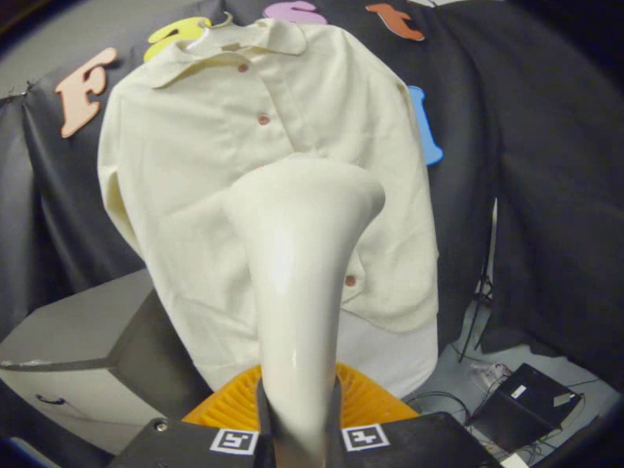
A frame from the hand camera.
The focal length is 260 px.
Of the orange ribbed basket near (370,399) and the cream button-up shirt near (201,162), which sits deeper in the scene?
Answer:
the cream button-up shirt
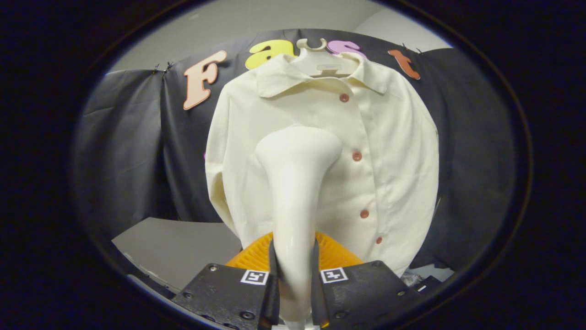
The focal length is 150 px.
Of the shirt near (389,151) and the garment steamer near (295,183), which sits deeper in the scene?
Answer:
the shirt
